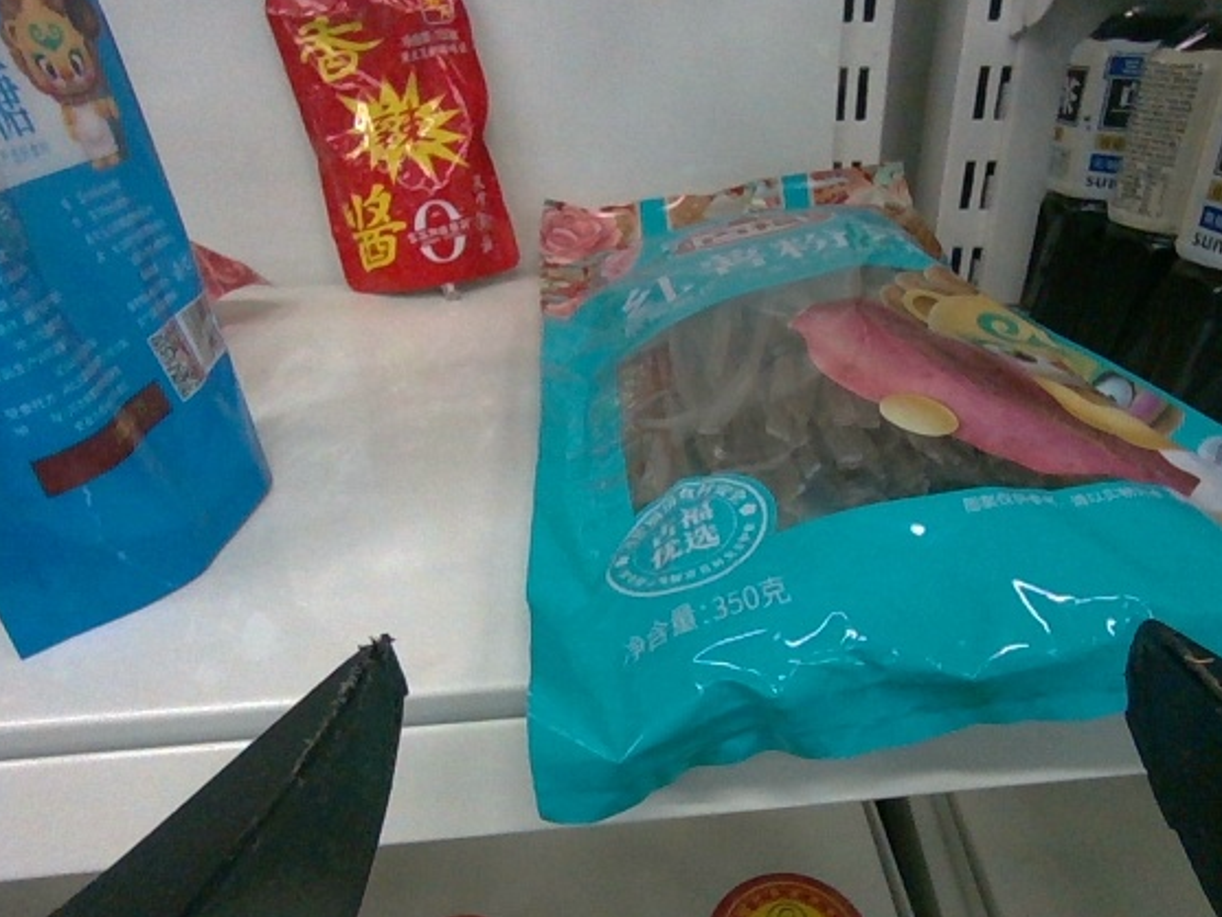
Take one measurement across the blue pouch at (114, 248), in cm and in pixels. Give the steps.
Physical size ≈ 15.2 cm
Opposite edges: (114, 42), (114, 619)
Size in pixels = 619 − 42 = 577 px
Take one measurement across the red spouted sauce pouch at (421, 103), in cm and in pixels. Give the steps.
Physical size ≈ 9.1 cm
Opposite edges: (308, 138), (485, 84)
Size in pixels = √((485 − 308)² + (138 − 84)²) = 185 px
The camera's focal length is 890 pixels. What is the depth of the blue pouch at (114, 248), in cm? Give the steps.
Depth = focal length × physical size / size in pixels = 890 × 15.2 / 577 = 23.4 cm
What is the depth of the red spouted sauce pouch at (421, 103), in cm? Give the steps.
Depth = focal length × physical size / size in pixels = 890 × 9.1 / 185 = 43.8 cm
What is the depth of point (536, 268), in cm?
48.7
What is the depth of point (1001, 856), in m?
0.49
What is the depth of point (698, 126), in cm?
47.1
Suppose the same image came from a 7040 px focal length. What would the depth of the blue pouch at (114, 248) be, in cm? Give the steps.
Depth = focal length × physical size / size in pixels = 7040 × 15.2 / 577 = 185.5 cm
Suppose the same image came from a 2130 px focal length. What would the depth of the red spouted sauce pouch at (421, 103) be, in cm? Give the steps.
Depth = focal length × physical size / size in pixels = 2130 × 9.1 / 185 = 104.8 cm
